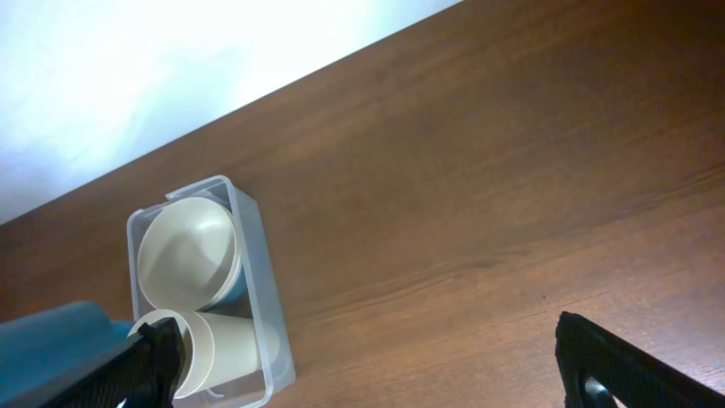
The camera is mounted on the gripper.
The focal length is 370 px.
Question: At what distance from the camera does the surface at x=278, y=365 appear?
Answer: Estimated at 18.9 inches.

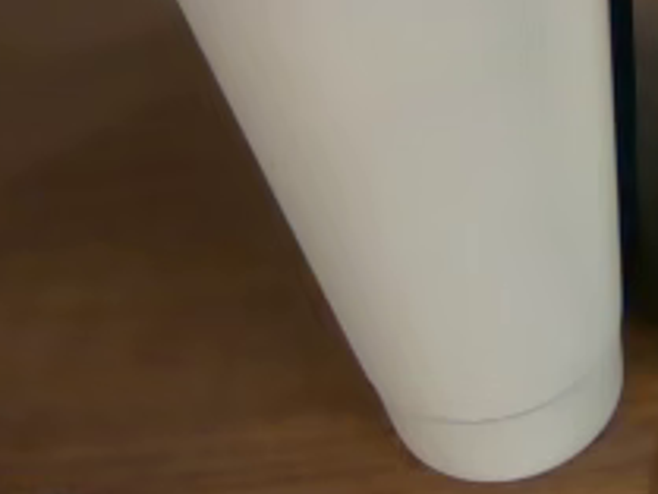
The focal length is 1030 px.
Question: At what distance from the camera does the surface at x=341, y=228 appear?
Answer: Estimated at 8.6 inches.

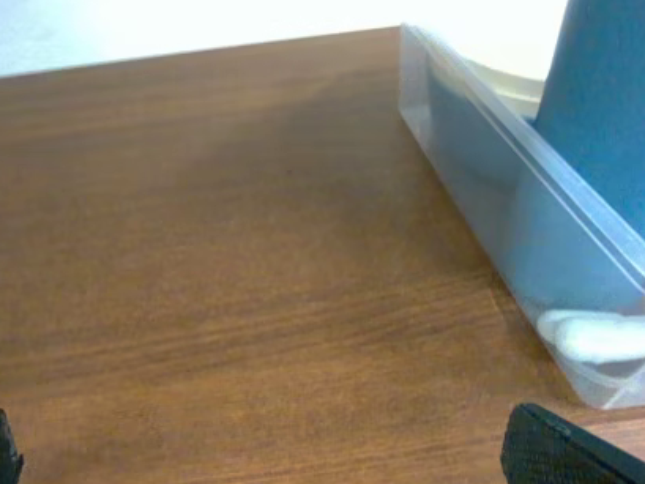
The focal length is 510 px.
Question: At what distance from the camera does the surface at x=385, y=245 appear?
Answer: Estimated at 13.3 inches.

